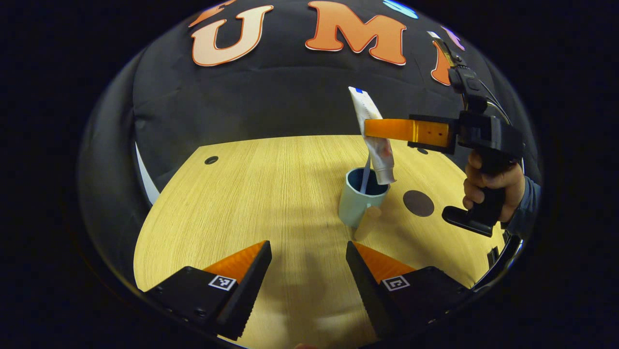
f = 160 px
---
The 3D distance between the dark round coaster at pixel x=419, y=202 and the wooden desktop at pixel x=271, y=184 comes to thirty-nine centimetres.
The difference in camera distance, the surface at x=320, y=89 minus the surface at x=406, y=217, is eighteen centimetres.
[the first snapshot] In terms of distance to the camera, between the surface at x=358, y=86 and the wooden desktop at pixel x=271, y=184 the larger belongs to the surface at x=358, y=86.
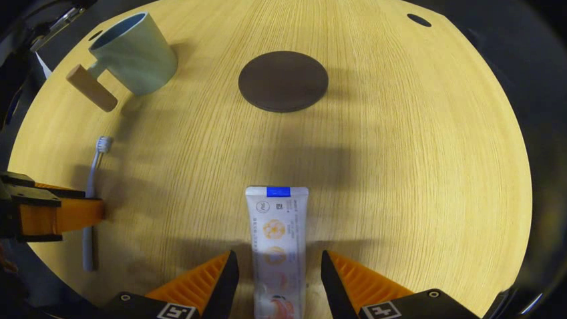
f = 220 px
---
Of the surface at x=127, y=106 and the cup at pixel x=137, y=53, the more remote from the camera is the surface at x=127, y=106.
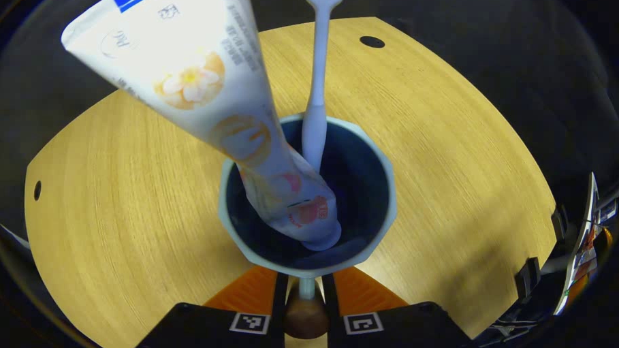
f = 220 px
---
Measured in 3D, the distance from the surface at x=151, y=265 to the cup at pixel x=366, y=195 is twenty-four centimetres.
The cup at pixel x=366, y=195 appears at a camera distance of eleven centimetres.
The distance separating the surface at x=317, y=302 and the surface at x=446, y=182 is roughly twenty-three centimetres.
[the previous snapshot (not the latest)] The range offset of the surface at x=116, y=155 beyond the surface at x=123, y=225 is two centimetres.
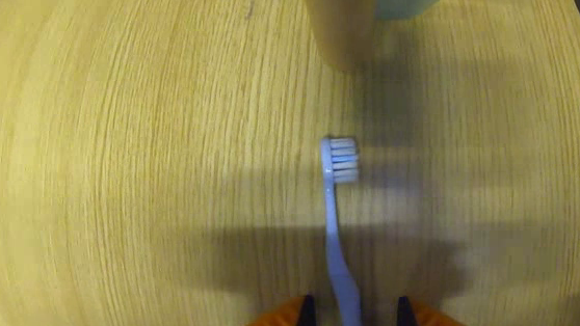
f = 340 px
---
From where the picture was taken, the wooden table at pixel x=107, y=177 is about eighteen centimetres away.
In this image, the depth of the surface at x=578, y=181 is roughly thirteen centimetres.
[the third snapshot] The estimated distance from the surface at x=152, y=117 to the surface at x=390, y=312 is thirty-five centimetres.
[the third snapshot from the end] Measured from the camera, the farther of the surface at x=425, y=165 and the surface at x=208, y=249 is the surface at x=425, y=165.
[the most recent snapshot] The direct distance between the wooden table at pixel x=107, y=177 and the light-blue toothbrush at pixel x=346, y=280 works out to fifteen centimetres.
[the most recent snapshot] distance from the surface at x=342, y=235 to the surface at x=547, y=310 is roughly thirteen centimetres
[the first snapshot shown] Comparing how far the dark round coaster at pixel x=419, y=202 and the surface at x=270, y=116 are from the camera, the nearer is the dark round coaster at pixel x=419, y=202.
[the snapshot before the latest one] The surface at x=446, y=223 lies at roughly twenty-two centimetres from the camera.
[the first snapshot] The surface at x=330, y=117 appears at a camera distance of fifty-five centimetres.
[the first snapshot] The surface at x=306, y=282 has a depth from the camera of nineteen centimetres.
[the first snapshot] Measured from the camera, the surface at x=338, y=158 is forty-nine centimetres away.
